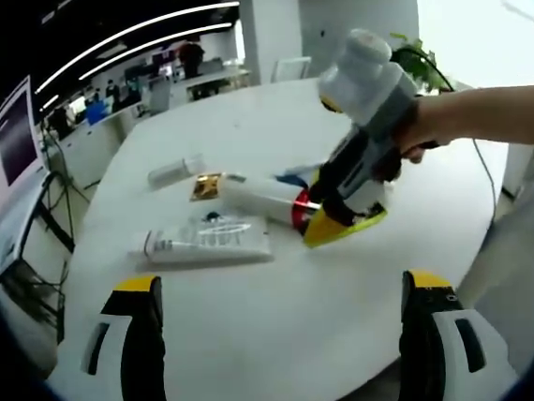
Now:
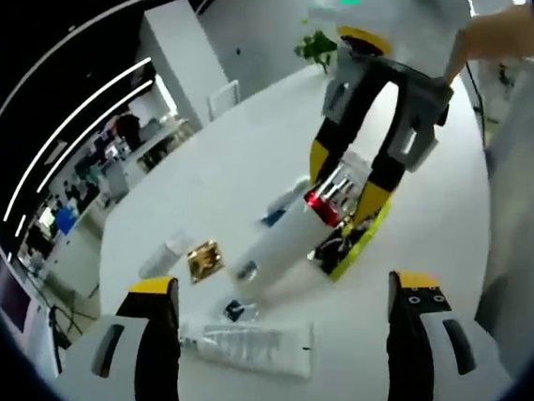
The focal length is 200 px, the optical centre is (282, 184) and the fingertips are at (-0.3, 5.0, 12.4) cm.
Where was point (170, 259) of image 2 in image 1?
[181, 174]
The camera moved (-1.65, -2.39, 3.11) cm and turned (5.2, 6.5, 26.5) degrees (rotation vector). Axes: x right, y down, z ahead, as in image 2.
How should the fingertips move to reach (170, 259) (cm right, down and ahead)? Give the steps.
Same point in image 1: (181, 174)
Lens distortion: too large to triangulate
Depth by eye ~ 28.9 cm
Right of the camera ~ -19.4 cm
Down from the camera ~ 12.9 cm
From the fingertips = (right, down, depth) - fingertips = (-19.4, 12.9, 28.9) - (-0.3, 5.0, 12.4) = (-19.1, 7.9, 16.5) cm
If I closed now, would that point be between the fingertips? no
